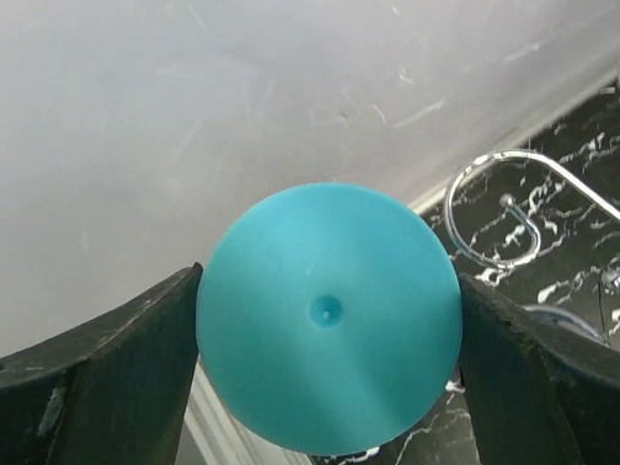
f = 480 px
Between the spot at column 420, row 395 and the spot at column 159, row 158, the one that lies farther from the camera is the spot at column 159, row 158.
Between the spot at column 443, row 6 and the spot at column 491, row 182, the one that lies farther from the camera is the spot at column 491, row 182.
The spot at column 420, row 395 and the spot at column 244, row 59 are 21.2 centimetres apart.
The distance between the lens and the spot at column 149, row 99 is 26.0 centimetres.
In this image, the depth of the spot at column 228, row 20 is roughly 24.7 centimetres.
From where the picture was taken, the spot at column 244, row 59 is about 27.2 centimetres away.
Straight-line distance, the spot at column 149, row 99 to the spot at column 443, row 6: 21.0 centimetres.
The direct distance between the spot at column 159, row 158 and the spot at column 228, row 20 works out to 9.7 centimetres.
